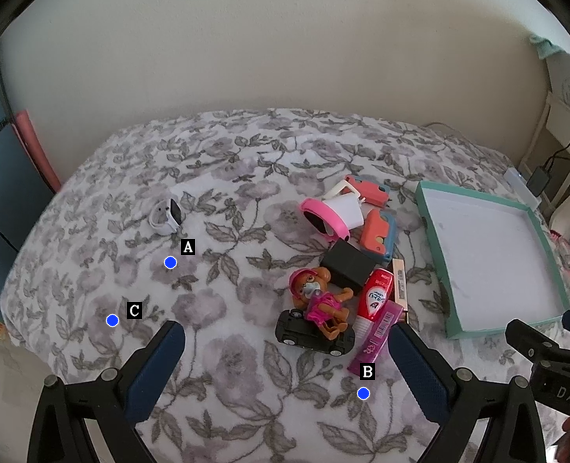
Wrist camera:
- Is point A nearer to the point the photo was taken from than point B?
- Nope.
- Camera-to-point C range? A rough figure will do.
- About 237 millimeters.
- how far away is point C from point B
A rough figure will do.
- About 307 millimeters.
